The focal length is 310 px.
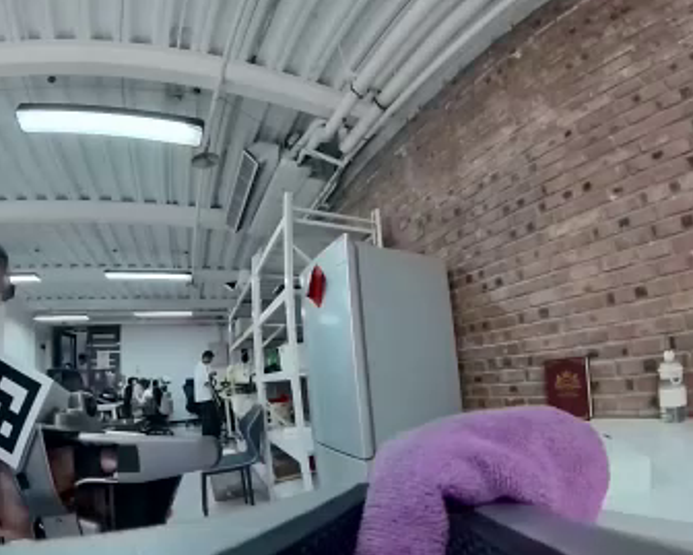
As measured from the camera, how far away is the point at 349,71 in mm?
1685

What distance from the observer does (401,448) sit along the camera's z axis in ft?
0.270

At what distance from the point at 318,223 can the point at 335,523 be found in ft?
5.861

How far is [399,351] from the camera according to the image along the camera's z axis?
3.868ft

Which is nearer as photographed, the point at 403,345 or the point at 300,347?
the point at 403,345

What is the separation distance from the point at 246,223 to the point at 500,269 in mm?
2682

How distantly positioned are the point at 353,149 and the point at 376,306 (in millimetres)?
1361

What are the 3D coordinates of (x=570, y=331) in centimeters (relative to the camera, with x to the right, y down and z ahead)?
(79.4, 17.1, 92.4)

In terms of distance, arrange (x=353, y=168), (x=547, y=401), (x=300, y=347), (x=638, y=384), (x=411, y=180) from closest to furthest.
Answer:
1. (x=638, y=384)
2. (x=547, y=401)
3. (x=300, y=347)
4. (x=411, y=180)
5. (x=353, y=168)

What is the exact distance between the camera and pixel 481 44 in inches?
53.88

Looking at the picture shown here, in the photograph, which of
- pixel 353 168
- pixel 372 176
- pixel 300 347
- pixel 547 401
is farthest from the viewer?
pixel 353 168

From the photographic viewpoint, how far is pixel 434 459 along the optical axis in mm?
74

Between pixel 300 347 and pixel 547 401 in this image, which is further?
pixel 300 347

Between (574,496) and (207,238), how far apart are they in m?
4.162

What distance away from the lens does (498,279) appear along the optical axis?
123.8 centimetres

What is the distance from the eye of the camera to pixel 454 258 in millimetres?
1479

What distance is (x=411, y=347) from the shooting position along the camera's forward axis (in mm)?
1212

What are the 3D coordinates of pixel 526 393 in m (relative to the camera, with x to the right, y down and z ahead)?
(0.710, 0.446, 1.042)

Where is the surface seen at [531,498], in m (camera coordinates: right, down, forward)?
(0.051, 0.062, 0.065)

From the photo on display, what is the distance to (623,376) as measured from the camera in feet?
2.376

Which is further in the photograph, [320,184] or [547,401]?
[320,184]

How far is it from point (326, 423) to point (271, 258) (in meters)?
1.330

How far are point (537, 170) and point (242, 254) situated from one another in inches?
146.03
